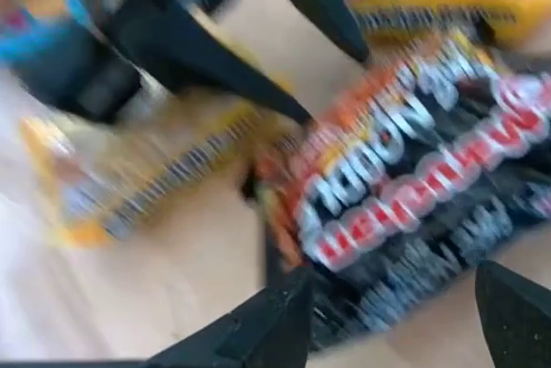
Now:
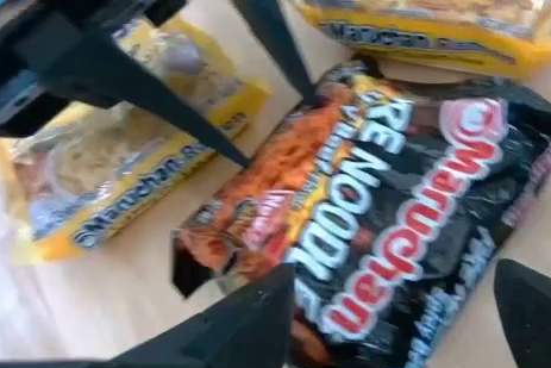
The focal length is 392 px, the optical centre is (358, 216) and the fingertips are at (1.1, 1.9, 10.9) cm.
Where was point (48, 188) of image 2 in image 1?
[82, 177]
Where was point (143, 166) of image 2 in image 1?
[173, 153]
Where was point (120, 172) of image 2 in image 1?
[152, 159]
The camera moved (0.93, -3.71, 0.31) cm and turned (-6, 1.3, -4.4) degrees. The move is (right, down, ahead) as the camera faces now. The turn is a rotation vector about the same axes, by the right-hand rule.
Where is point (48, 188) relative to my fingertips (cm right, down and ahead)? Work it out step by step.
In image 1: (82, 177)
Lens distortion: small
With the camera's turn undone = (82, 177) rotated by (6, -1.3, 4.4) degrees = (69, 112)
Shift in y = 112 - 188 = -76 px
Pixels from centre = 112 - 216 = -104 px
Depth = (focal length · move down - pixels from centre · move ahead) / shift = (392 · (-3.71) - (-104) · 0.31) / (-76) = (-1454.32 - (-32.24)) / (-76) = -1422.08 / (-76) = 18.7 cm
Right of the camera ≈ -15.0 cm
Down from the camera ≈ -1.3 cm
From the fingertips = (right, down, depth) - fingertips = (-15.0, -1.3, 18.7) - (1.1, 1.9, 10.9) = (-16.1, -3.2, 7.8) cm
If I closed now, would that point be between the fingertips? no
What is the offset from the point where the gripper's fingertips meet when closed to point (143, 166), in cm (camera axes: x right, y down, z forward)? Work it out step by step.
In image 1: (173, 153)
Lens distortion: small
With the camera's turn undone = (173, 153) rotated by (6, -1.3, 4.4) degrees = (164, 94)
Shift in y = 94 - 166 = -72 px
Pixels from centre = 94 - 216 = -122 px
Depth = (focal length · move down - pixels from centre · move ahead) / shift = (392 · (-3.71) - (-122) · 0.31) / (-72) = (-1454.32 - (-37.82)) / (-72) = -1416.5 / (-72) = 19.7 cm
Right of the camera ≈ -11.0 cm
Down from the camera ≈ -2.5 cm
From the fingertips = (right, down, depth) - fingertips = (-11.0, -2.5, 19.7) - (1.1, 1.9, 10.9) = (-12.1, -4.4, 8.8) cm
If I closed now, would that point be between the fingertips? no
